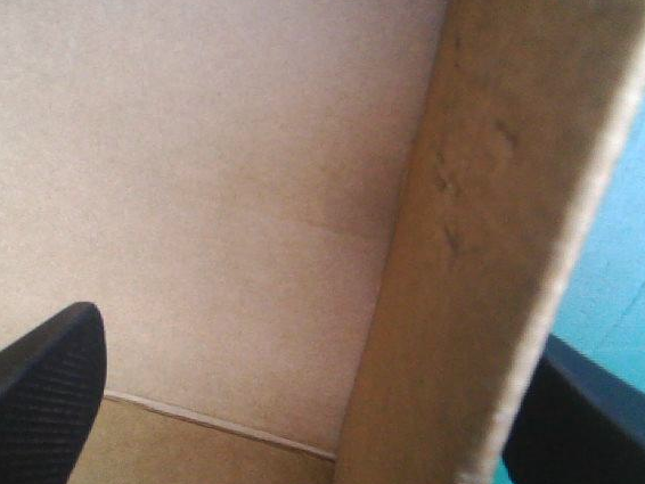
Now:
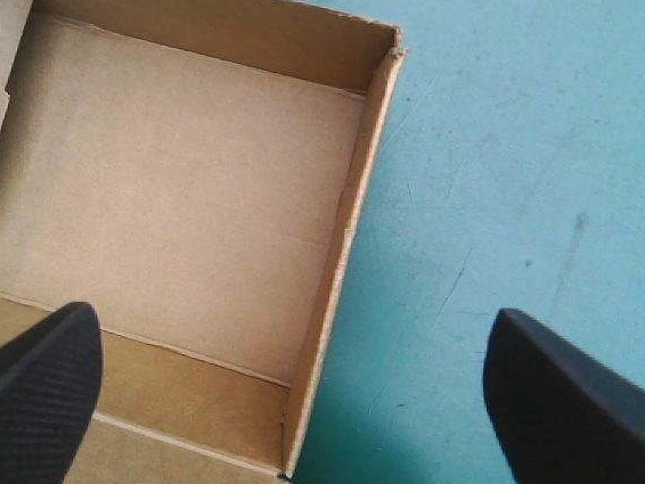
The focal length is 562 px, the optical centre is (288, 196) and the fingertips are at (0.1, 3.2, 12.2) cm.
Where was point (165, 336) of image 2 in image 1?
[124, 383]
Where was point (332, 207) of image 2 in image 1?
[392, 172]
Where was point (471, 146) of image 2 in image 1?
out of view
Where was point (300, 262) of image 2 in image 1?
[334, 271]
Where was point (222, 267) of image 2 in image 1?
[199, 280]
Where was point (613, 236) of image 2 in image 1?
out of view
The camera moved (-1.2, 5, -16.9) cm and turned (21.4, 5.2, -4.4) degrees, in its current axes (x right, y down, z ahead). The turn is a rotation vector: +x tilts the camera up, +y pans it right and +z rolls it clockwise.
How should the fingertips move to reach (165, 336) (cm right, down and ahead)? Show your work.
Match in image 1: (124, 383)
Lens distortion: small
Corrected for the turn = (124, 383) rotated by (-21.4, -5.2, 4.4) degrees = (-7, 657)
Shift in y = 657 - 336 = 321 px
Pixels from centre = 657 - 196 = 461 px
Depth = (focal length · move down - pixels from centre · move ahead) / shift = (562 · 5 - 461 · (-16.9)) / 321 = (2810 - (-7790.9)) / 321 = 10600.9 / 321 = 33.0 cm
Right of the camera = (x - centre x) · depth / focal length = (165 - 288) · 33.0 / 562 = -7.2 cm
Down from the camera = (y - centre y) · depth / focal length = (336 - 196) · 33.0 / 562 = 8.2 cm
From the fingertips = (right, down, depth) - fingertips = (-7.2, 8.2, 33.0) - (0.1, 3.2, 12.2) = (-7.3, 5.0, 20.8) cm
Between the fingers? no
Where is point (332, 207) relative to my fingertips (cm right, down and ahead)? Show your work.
Match in image 1: (392, 172)
Lens distortion: small
Corrected for the turn = (392, 172) rotated by (-21.4, -5.2, 4.4) degrees = (337, 395)
Shift in y = 395 - 207 = 188 px
Pixels from centre = 395 - 196 = 199 px
Depth = (focal length · move down - pixels from centre · move ahead) / shift = (562 · 5 - 199 · (-16.9)) / 188 = (2810 - (-3363.1)) / 188 = 6173.1 / 188 = 32.8 cm
Right of the camera = (x - centre x) · depth / focal length = (332 - 288) · 32.8 / 562 = 2.6 cm
Down from the camera = (y - centre y) · depth / focal length = (207 - 196) · 32.8 / 562 = 0.6 cm
From the fingertips = (right, down, depth) - fingertips = (2.6, 0.6, 32.8) - (0.1, 3.2, 12.2) = (2.5, -2.6, 20.6) cm
Between the fingers? no
